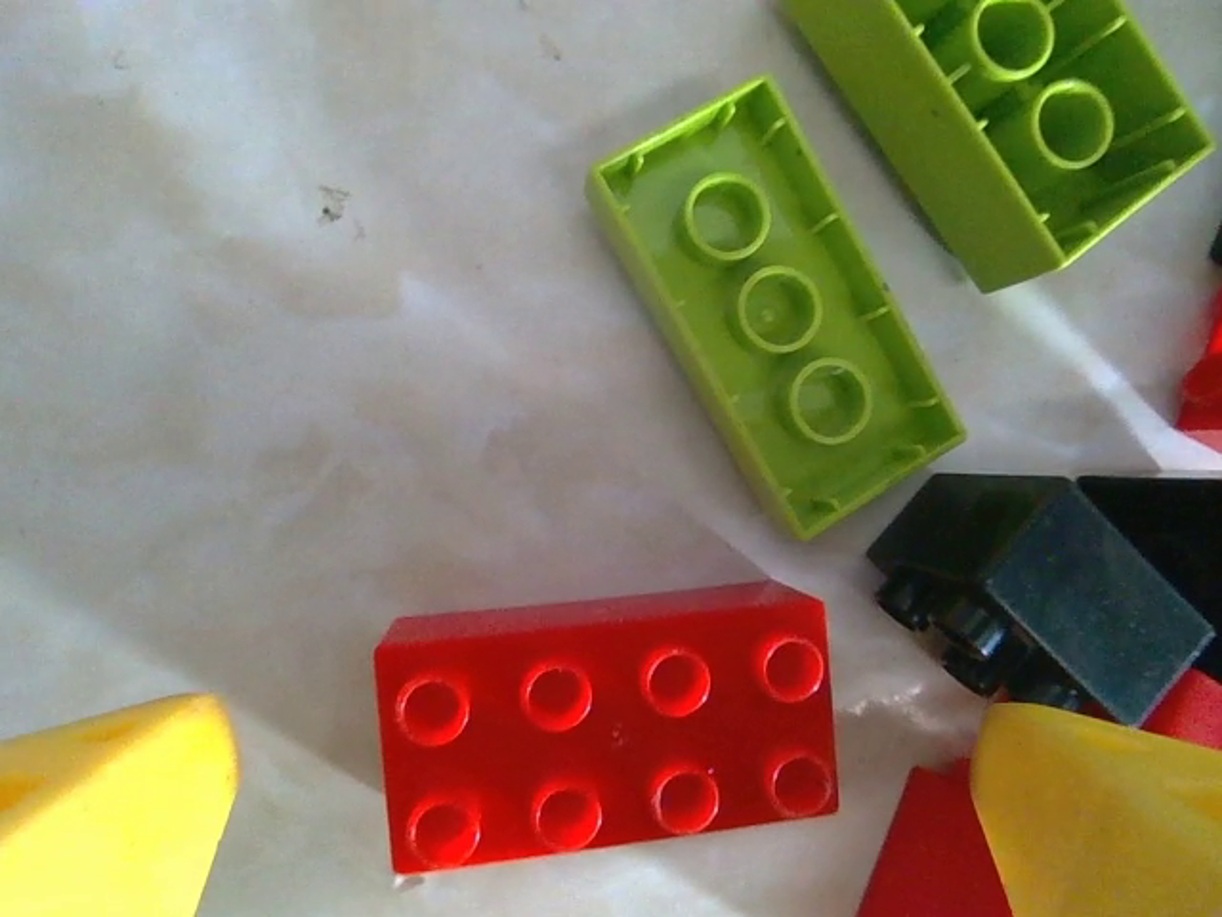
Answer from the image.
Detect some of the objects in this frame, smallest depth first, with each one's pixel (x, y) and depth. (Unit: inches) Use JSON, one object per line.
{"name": "black toy brick", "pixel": [1032, 593], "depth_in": 3.9}
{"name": "red toy brick", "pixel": [522, 732], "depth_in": 3.9}
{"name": "red toy brick", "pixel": [1192, 711], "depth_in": 4.2}
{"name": "green toy brick", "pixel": [1024, 130], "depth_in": 4.3}
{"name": "black toy brick", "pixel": [1175, 522], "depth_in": 4.5}
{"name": "green toy brick", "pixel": [737, 243], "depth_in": 4.5}
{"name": "red toy brick", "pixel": [934, 860], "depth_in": 4.7}
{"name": "red toy brick", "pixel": [1200, 417], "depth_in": 5.1}

